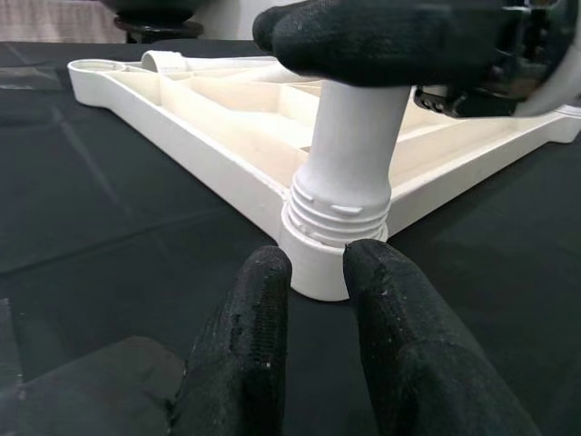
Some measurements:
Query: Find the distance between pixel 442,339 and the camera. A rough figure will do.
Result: 6 cm
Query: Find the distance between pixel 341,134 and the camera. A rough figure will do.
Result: 15 cm
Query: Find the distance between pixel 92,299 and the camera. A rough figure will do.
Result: 19 cm
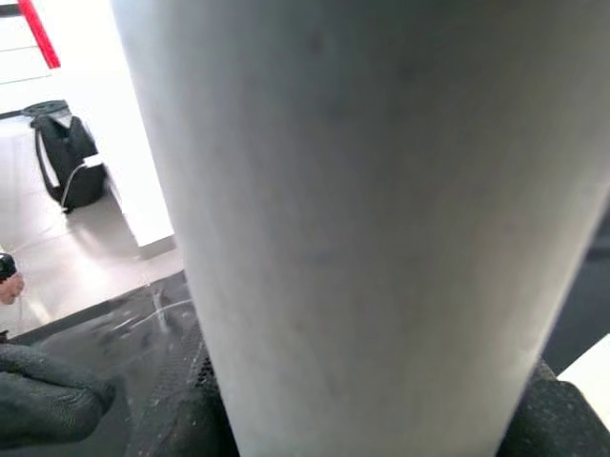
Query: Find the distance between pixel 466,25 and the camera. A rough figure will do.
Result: 4 cm
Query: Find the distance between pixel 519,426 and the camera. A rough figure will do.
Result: 6 cm
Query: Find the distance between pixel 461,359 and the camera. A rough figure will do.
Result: 5 cm
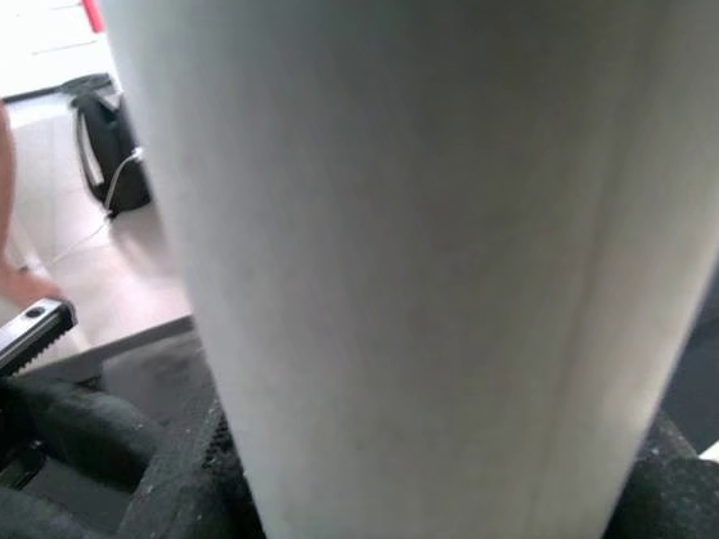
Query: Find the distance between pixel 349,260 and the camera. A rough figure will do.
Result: 5 cm
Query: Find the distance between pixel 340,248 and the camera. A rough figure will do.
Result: 4 cm
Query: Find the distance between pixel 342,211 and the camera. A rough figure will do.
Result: 4 cm
